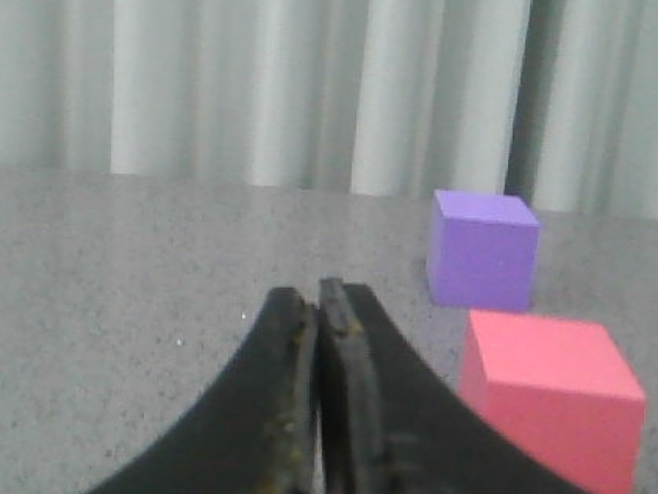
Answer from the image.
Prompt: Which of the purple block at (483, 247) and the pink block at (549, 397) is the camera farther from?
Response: purple block

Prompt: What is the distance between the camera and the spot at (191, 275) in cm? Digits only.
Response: 51.7

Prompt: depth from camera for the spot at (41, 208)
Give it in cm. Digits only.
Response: 61.8

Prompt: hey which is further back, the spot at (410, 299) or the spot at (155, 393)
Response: spot at (410, 299)

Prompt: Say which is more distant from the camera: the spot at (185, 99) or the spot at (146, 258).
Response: spot at (185, 99)

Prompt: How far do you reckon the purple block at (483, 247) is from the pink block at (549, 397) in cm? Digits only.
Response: 19.9

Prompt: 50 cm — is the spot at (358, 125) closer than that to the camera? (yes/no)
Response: No

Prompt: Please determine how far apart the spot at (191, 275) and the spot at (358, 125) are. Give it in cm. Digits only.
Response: 26.9

